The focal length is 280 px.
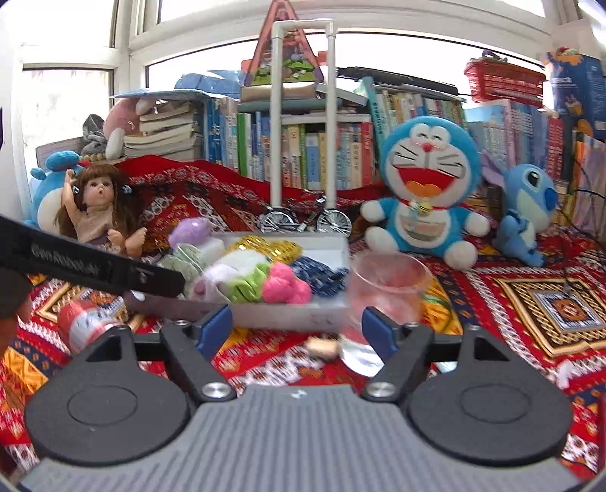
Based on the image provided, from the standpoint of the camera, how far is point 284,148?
0.569 metres

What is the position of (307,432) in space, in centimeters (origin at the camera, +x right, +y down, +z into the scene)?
(0.1, 3.5, 4.3)

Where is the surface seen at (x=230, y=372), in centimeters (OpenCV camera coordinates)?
(-6.7, 12.9, 24.9)

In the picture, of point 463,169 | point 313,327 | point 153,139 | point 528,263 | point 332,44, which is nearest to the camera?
point 313,327

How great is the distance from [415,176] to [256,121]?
33.8cm

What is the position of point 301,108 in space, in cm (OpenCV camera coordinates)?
(0.4, -27.0, 52.9)

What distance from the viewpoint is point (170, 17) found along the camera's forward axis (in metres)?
0.642

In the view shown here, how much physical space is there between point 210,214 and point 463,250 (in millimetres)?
492

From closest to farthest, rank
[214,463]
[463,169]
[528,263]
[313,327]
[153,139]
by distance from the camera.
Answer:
1. [214,463]
2. [313,327]
3. [463,169]
4. [528,263]
5. [153,139]

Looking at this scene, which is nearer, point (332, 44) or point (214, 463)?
point (214, 463)

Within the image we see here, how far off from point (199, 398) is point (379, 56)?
0.797 meters

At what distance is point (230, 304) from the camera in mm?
300

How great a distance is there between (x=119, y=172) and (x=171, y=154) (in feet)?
0.399

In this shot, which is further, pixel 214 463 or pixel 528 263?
pixel 528 263

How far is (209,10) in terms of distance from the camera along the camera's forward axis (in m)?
0.591

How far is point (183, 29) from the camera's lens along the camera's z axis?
0.625 meters

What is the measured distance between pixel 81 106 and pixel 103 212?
447 millimetres

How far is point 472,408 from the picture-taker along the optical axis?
0.138 feet

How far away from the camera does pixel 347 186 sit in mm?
567

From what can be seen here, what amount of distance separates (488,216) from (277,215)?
43.4cm

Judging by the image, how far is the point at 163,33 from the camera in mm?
627

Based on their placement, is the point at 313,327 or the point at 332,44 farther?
the point at 332,44

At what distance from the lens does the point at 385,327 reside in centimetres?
9.9
